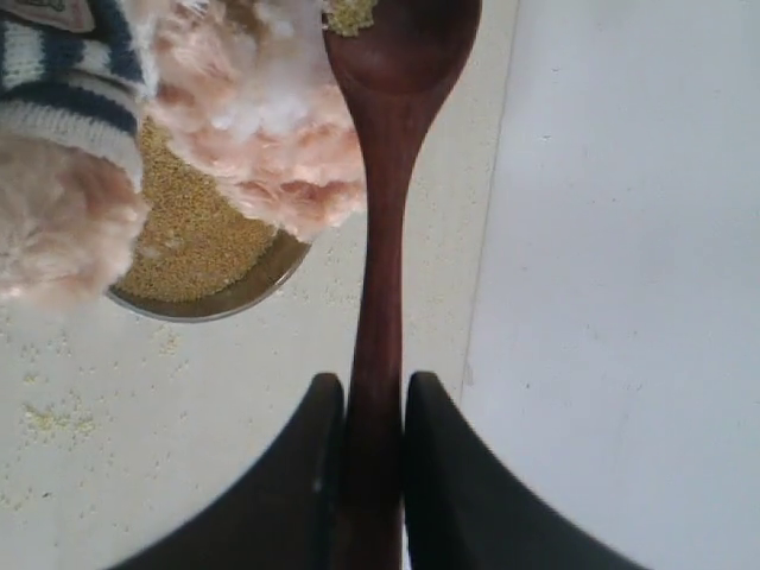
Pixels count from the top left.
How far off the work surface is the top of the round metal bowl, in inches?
~2.4 inches.
